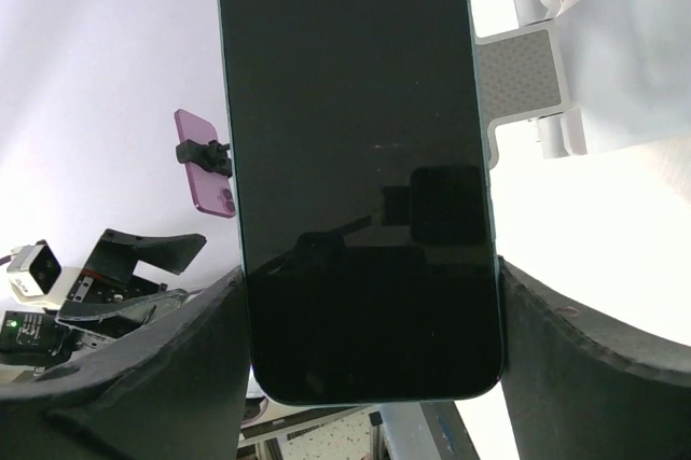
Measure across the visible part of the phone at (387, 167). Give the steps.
Real size ≈ 6.7 cm
Endpoints: (236, 182), (485, 158)
Size in pixels = √((485 − 236)² + (182 − 158)²) = 250 px
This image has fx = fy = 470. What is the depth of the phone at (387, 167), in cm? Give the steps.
Distance = focal length × real size ÷ size in pixels = 470 × 6.7 ÷ 250 = 12.6 cm
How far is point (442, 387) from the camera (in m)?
0.123
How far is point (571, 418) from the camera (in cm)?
8.5
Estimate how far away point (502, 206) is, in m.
0.313
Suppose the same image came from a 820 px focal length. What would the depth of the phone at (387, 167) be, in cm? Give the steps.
Distance = focal length × real size ÷ size in pixels = 820 × 6.7 ÷ 250 = 22.0 cm
